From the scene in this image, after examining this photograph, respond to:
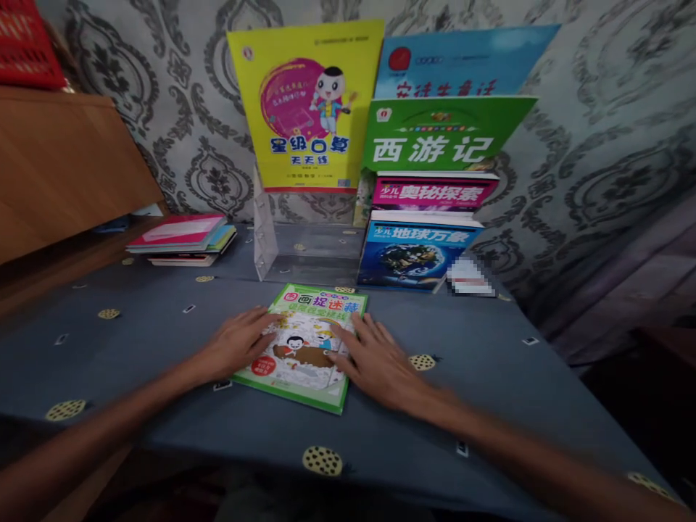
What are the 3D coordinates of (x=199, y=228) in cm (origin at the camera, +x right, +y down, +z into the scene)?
(-37.8, -11.0, 52.4)

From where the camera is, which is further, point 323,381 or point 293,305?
point 293,305

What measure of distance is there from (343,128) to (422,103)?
0.364 feet

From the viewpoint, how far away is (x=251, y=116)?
1.045 ft

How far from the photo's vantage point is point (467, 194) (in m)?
0.347

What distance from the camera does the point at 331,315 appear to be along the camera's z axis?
0.399 meters

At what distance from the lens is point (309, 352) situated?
0.332m

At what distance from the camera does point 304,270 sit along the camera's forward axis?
19.68 inches

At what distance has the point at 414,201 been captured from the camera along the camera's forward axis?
0.357m

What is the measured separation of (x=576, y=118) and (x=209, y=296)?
90.0cm

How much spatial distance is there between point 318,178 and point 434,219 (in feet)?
0.715

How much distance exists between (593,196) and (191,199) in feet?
3.734

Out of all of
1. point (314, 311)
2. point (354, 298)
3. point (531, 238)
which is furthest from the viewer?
point (531, 238)

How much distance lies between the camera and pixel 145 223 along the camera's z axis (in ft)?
1.973

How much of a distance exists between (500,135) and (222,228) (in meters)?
0.595

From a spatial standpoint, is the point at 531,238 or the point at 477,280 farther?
the point at 531,238

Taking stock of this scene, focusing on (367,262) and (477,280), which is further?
(477,280)

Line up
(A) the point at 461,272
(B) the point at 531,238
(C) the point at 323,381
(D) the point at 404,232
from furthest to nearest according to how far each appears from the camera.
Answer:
(B) the point at 531,238
(A) the point at 461,272
(D) the point at 404,232
(C) the point at 323,381

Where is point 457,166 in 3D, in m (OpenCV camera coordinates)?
(0.146, -0.173, 0.350)

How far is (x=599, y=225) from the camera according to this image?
0.806 metres

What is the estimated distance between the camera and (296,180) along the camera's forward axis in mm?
411

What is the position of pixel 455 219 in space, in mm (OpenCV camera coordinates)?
(148, -78, 361)

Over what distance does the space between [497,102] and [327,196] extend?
1.478 ft
